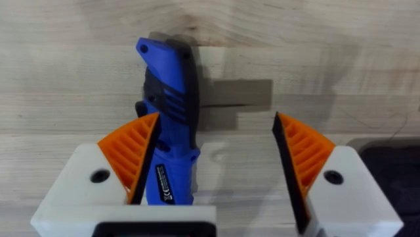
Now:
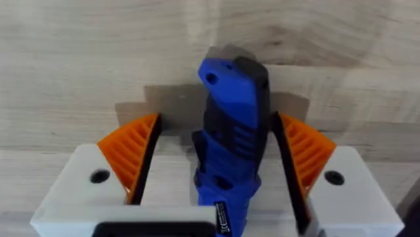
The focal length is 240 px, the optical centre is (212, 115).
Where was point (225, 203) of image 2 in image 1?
[164, 166]
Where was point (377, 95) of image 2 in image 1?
[283, 70]
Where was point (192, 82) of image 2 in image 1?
[132, 64]
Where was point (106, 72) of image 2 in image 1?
[63, 57]
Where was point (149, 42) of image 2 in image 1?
[95, 31]
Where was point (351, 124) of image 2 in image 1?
[269, 97]
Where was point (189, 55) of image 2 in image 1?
[127, 40]
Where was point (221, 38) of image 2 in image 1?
[149, 26]
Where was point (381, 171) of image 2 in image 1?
hidden
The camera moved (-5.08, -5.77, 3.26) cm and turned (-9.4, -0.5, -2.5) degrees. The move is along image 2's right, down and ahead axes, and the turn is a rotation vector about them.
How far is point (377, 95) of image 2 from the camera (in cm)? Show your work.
Match in image 1: (283, 70)
Lens distortion: small
Without the rotation = (283, 70) rotated by (9.4, 0.5, 2.5) degrees = (291, 31)
Shift in x = 291 - 377 = -86 px
Pixels from centre = 291 - 212 = 79 px
Depth = (focal length * move right - pixels from centre * move ahead) / shift = (240 * (-5.08) - 79 * 3.26) / (-86) = (-1219.2 - 257.54) / (-86) = -1476.74 / (-86) = 17.2 cm
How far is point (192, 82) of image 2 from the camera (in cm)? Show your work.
Match in image 1: (132, 64)
Lens distortion: small
Without the rotation = (132, 64) rotated by (9.4, 0.5, 2.5) degrees = (134, 18)
Shift in y = 18 - 82 = -64 px
Pixels from centre = 18 - 115 = -97 px
Depth = (focal length * move down - pixels from centre * move ahead) / shift = (240 * (-5.77) - (-97) * 3.26) / (-64) = (-1384.8 - (-316.22)) / (-64) = -1068.58 / (-64) = 16.7 cm
